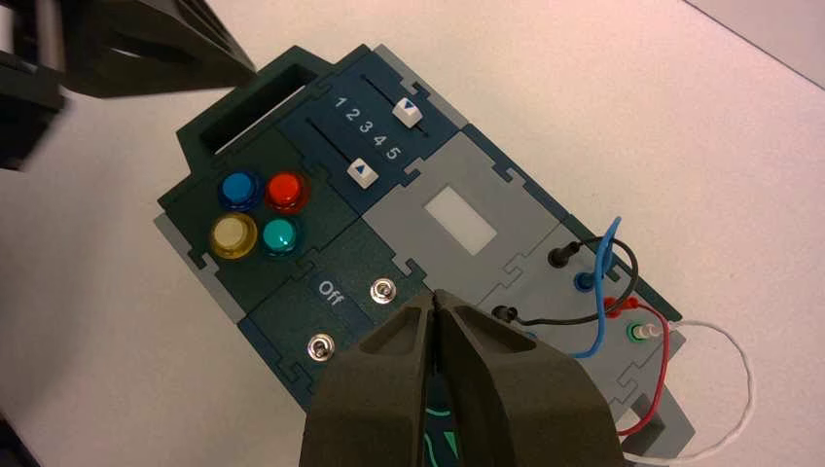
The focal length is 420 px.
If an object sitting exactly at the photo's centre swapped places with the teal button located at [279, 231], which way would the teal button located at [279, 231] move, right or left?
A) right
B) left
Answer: A
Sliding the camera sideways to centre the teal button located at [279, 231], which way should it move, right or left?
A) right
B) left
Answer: B
